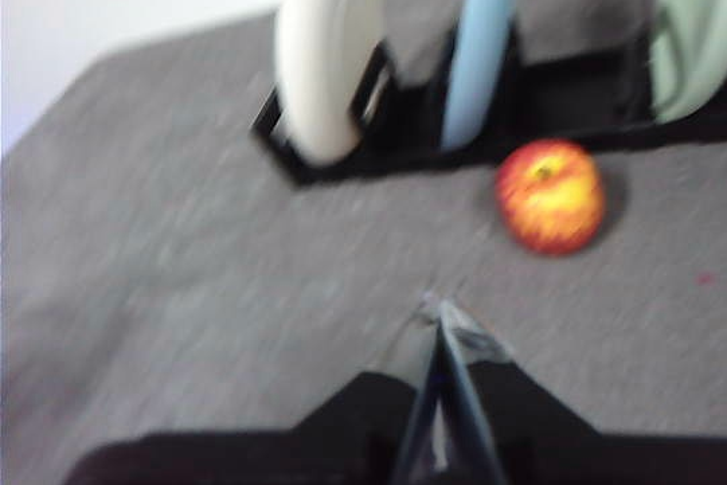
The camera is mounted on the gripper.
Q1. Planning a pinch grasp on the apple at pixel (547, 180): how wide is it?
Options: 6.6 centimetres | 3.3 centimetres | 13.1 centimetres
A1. 6.6 centimetres

